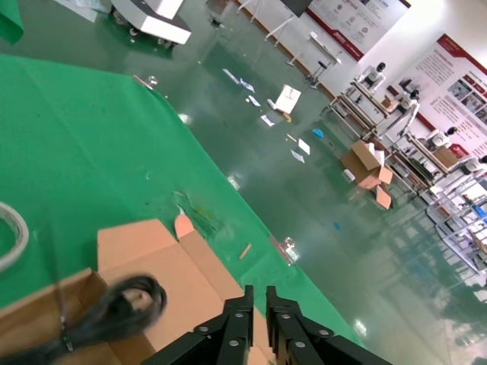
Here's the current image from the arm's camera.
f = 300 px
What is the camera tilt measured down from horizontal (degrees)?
28
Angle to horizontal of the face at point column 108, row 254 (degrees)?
18
